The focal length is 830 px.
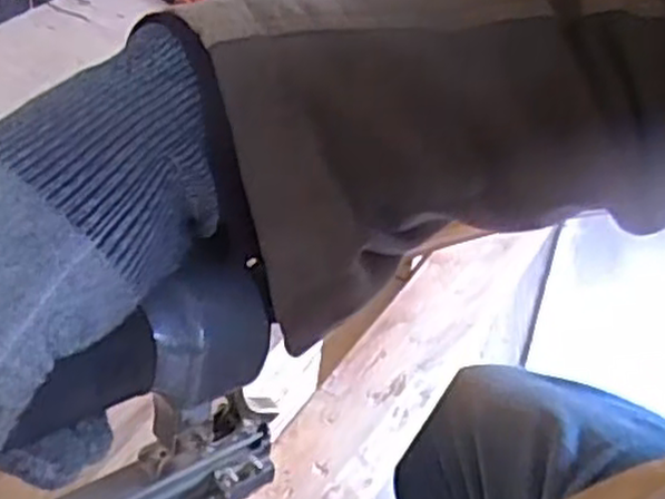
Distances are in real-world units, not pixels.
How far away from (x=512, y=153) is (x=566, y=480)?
0.412 m

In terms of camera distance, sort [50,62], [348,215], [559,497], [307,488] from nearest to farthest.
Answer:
[348,215]
[307,488]
[559,497]
[50,62]

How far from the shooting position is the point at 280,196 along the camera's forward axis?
253mm

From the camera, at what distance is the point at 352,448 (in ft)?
1.724

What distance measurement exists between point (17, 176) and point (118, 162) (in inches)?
1.07

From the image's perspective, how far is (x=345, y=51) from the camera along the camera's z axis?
25.1 centimetres

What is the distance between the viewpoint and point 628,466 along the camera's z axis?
24.98 inches

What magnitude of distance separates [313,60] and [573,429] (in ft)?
1.656

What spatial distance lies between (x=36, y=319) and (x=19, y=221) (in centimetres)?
2.5

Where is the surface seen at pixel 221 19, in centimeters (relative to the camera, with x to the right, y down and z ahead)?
(-3.3, -6.8, 23.8)

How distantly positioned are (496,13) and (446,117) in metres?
0.038

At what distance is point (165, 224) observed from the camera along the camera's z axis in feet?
0.759

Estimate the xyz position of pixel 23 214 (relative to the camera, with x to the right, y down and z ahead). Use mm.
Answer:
(-79, -9, 204)

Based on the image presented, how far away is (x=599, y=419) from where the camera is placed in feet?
2.250

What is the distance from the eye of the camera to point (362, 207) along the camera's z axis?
10.56 inches

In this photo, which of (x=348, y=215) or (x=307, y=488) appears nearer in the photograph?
(x=348, y=215)

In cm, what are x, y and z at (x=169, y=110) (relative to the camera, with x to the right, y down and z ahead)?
(-4.6, -4.0, 23.0)

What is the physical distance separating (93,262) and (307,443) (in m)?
0.335

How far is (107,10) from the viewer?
3.063 feet

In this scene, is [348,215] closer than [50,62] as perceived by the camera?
Yes

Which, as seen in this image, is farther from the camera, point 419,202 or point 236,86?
point 419,202

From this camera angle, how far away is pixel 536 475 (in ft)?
2.127

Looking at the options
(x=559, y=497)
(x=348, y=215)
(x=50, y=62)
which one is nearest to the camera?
(x=348, y=215)
